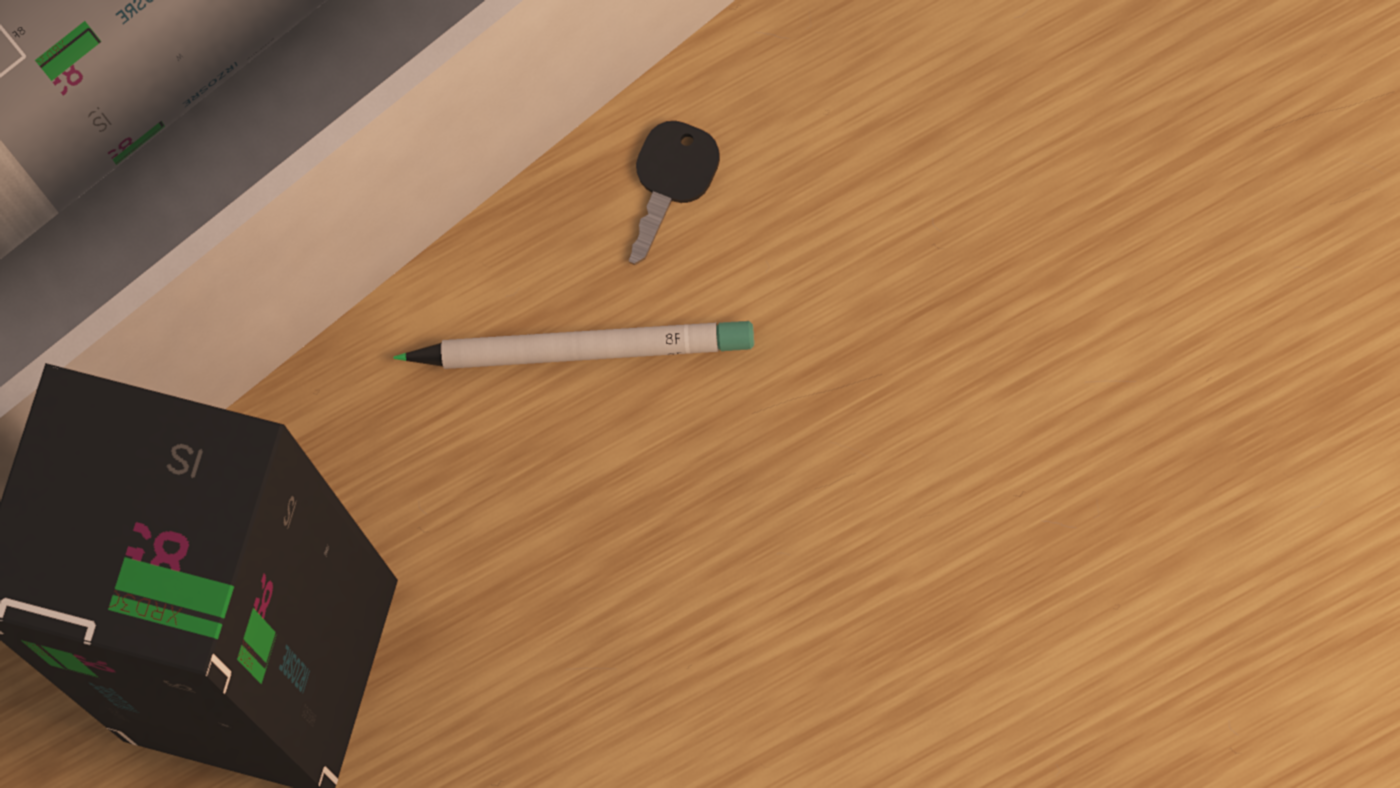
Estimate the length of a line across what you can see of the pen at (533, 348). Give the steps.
Physical size ≈ 11.0 cm
Endpoints: (394, 357), (753, 334)
Size in pixels = √((753 - 394)² + (357 - 334)²) = 360 px
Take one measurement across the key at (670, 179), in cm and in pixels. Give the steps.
Physical size ≈ 4.7 cm
Endpoints: (632, 263), (694, 126)
Size in pixels = √((694 - 632)² + (263 - 126)²) = 150 px
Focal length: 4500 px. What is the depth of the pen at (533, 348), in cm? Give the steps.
Depth = focal length × physical size / size in pixels = 4500 × 11.0 / 360 = 137.5 cm
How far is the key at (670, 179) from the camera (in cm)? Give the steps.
Depth = focal length × physical size / size in pixels = 4500 × 4.7 / 150 = 141.0 cm
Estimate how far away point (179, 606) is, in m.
1.159
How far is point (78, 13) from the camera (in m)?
1.328
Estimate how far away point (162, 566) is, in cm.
116.2
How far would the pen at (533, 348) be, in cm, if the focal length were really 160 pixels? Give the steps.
Depth = focal length × physical size / size in pixels = 160 × 11.0 / 360 = 4.9 cm
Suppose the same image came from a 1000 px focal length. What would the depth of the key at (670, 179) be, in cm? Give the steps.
Depth = focal length × physical size / size in pixels = 1000 × 4.7 / 150 = 31.3 cm
